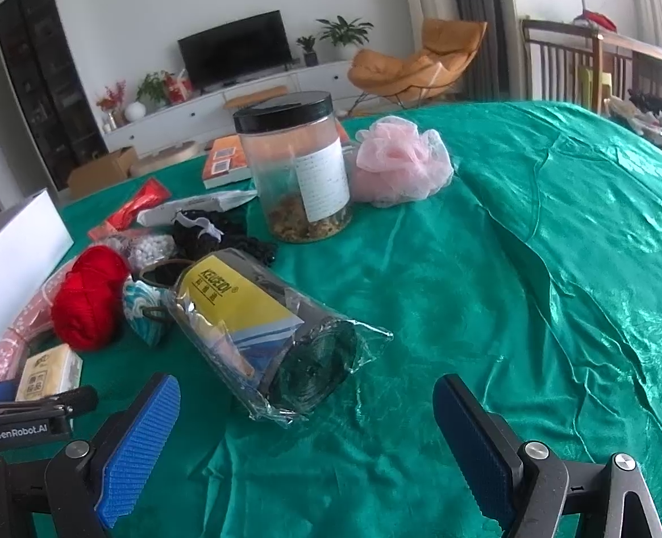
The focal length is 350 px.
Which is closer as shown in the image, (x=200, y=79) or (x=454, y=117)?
(x=454, y=117)

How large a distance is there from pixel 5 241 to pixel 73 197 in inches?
118.88

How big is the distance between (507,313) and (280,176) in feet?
0.642

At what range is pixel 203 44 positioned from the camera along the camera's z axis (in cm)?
236.1

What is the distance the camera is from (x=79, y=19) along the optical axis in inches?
75.31

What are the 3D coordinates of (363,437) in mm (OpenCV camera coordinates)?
(18, 85, 163)

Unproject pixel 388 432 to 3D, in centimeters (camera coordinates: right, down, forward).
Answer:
(3.0, 8.2, 16.3)

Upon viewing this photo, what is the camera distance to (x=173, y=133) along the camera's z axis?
2.659 meters

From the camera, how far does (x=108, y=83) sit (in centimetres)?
240.1

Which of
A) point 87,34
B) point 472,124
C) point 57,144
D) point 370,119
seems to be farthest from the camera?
point 57,144

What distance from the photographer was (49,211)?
1.288ft

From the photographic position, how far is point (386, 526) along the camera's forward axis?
0.406ft

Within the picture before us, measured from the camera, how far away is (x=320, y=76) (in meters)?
2.532

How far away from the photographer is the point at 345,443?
162mm

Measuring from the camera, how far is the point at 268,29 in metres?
2.365

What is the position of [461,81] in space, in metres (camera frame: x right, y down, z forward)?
(1.072, -1.508, 2.404)

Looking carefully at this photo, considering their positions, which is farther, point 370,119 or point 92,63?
point 92,63

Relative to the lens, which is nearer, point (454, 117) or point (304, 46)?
point (454, 117)

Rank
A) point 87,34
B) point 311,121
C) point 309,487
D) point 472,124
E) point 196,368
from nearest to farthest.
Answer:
point 309,487
point 196,368
point 311,121
point 472,124
point 87,34

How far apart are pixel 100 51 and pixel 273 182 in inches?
132.41

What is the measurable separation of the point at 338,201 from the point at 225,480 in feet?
0.753

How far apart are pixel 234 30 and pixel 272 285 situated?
9.917 ft

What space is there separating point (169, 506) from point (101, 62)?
3.525 m
